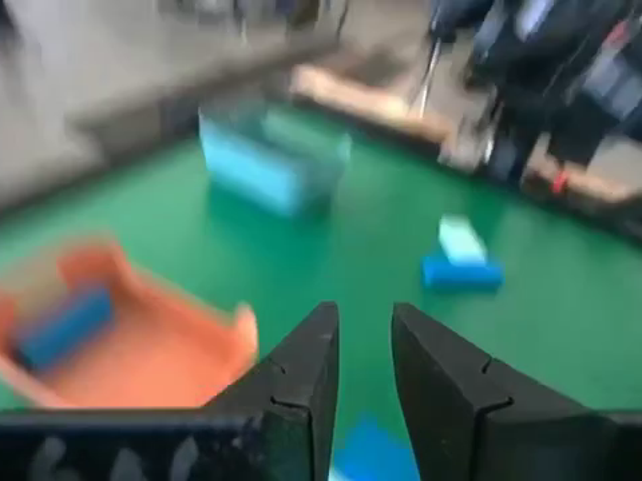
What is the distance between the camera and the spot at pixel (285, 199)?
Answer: The depth is 44.9cm.
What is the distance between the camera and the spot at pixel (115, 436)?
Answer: The depth is 3.5cm.
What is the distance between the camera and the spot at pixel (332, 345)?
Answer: The depth is 8.1cm.
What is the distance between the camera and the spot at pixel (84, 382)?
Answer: The depth is 27.5cm.
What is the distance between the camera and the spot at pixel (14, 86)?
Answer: The depth is 245.9cm.
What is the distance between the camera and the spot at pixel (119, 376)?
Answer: The depth is 28.2cm.
